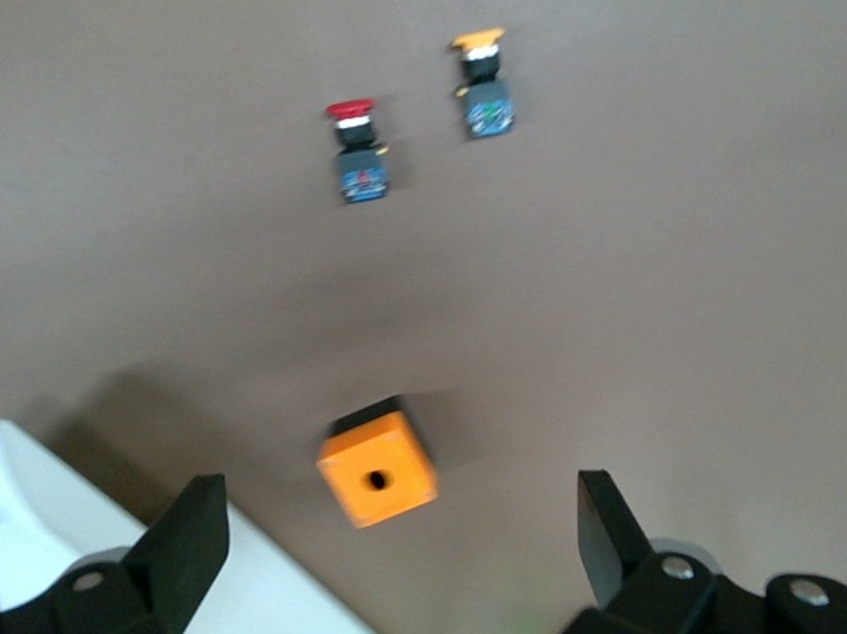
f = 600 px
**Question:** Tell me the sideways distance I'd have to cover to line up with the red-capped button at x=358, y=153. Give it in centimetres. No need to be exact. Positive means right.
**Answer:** -5

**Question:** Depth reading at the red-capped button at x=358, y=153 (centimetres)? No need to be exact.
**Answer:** 47

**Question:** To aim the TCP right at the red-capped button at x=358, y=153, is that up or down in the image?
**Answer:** up

